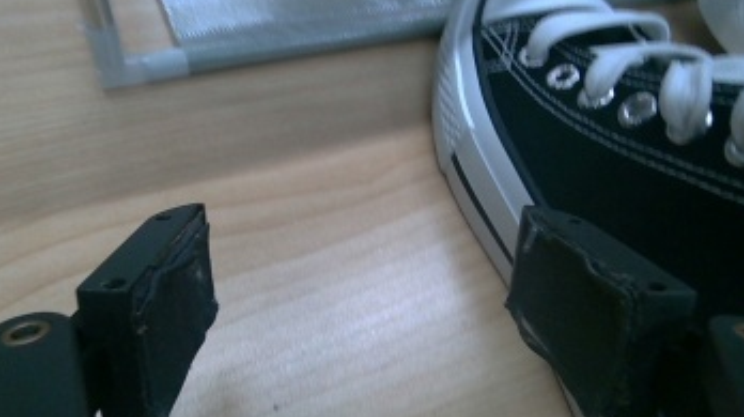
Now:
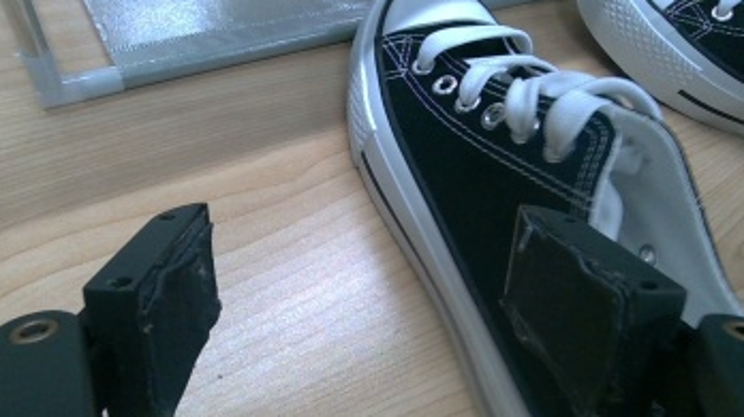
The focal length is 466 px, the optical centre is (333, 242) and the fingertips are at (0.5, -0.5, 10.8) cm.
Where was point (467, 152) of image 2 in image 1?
[598, 155]
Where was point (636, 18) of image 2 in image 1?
out of view
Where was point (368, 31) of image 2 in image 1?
[464, 17]
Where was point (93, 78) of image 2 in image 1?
[157, 60]
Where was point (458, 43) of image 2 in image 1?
[578, 30]
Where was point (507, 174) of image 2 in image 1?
[661, 181]
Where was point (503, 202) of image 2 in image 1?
[652, 215]
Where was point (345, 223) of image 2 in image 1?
[429, 235]
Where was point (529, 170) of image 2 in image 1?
[697, 175]
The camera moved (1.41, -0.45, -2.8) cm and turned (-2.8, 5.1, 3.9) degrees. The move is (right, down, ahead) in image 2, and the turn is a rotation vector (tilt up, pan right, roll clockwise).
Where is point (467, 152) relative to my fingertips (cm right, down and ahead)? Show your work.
Same point in image 1: (598, 155)
Lens distortion: small
Corrected for the turn = (598, 155) rotated by (2.8, -5.1, -3.9) degrees = (541, 120)
Disparity in x = 541 - 467 = 74 px
Pixels from centre = 541 - 333 = 208 px
Depth = (focal length * move right - pixels from centre * move ahead) / disparity = (466 * 1.41 - 208 * (-2.8)) / 74 = (657.06 - (-582.4)) / 74 = 1239.46 / 74 = 16.7 cm
Right of the camera = (x - centre x) * depth / focal length = (467 - 333) * 16.7 / 466 = 4.8 cm
Down from the camera = (y - centre y) * depth / focal length = (152 - 242) * 16.7 / 466 = -3.2 cm
From the fingertips = (right, down, depth) - fingertips = (4.8, -3.2, 16.7) - (0.5, -0.5, 10.8) = (4.3, -2.7, 5.9) cm
Between the fingers? no
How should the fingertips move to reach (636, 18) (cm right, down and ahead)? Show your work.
Same point in image 1: out of view, so can't triangulate
Depth by eye ≈ 26.3 cm
Right of the camera ≈ 17.3 cm
Down from the camera ≈ -12.8 cm
From the fingertips = (right, down, depth) - fingertips = (17.3, -12.8, 26.3) - (0.5, -0.5, 10.8) = (16.8, -12.3, 15.5) cm
Between the fingers? no
